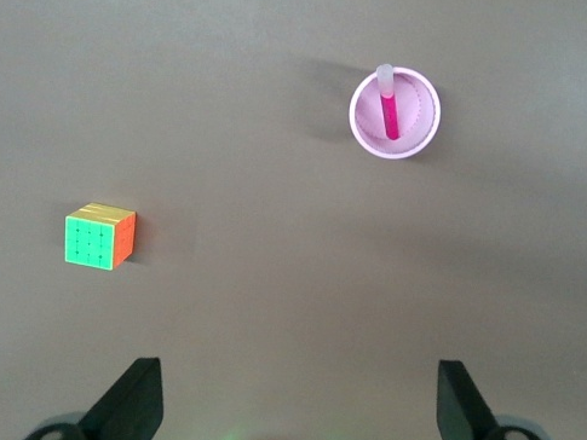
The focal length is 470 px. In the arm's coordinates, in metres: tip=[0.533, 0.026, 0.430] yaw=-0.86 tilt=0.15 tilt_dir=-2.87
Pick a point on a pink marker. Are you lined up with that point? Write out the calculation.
Pink marker: at (386, 70)
Spot straight below the gripper: (342, 185)
Offset right in the image ≈ 0.049 m
Offset up in the image ≈ 0.128 m
Image right, in the arm's axes = (cos(yaw), sin(yaw)) = (cos(-0.86), sin(-0.86)) = (0.652, -0.758)
Image up, in the arm's axes = (-sin(yaw), cos(yaw)) = (0.758, 0.652)
Move = offset right × image right + offset up × image up = 0.049 × (0.652, -0.758) + 0.128 × (0.758, 0.652) = (0.129, 0.046) m
Target = tip + move = (0.533, 0.026) + (0.129, 0.046) = (0.662, 0.072) m
Distance to move = √(0.129² + 0.046²) = 0.137 m
Lined up (within 0.02 m)? 0.137 ≥ 0.02, so no
